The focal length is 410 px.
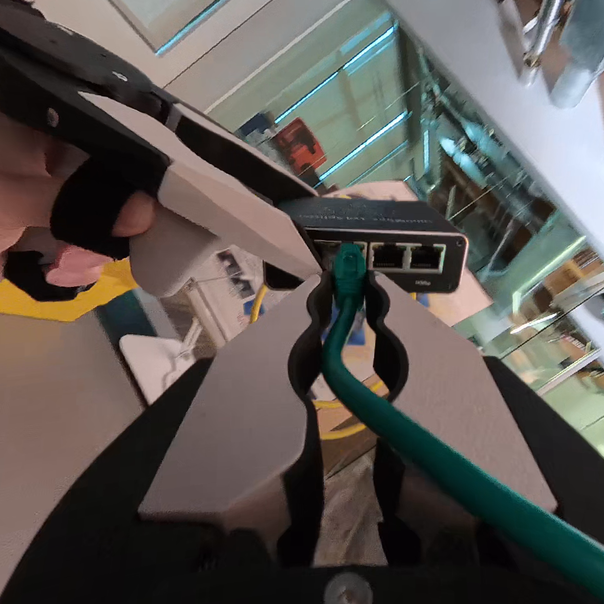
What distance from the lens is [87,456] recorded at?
471mm

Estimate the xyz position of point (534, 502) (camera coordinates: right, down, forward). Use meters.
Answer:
(0.037, 0.032, 0.060)

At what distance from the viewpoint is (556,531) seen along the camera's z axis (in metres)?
0.055

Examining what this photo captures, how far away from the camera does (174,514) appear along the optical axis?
0.066 m

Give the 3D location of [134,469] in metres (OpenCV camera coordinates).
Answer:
(-0.028, 0.029, 0.075)

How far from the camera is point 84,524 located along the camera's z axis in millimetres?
67

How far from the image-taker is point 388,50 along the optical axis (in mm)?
4506

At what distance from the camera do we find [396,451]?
0.072m

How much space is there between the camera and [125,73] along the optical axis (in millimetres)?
196

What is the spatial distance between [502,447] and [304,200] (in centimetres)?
15.8

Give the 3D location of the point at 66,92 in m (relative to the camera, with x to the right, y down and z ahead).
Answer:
(-0.074, -0.067, 0.147)

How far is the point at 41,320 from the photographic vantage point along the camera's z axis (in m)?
0.547

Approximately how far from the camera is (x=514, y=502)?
5.9cm

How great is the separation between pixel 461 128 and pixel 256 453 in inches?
186.98
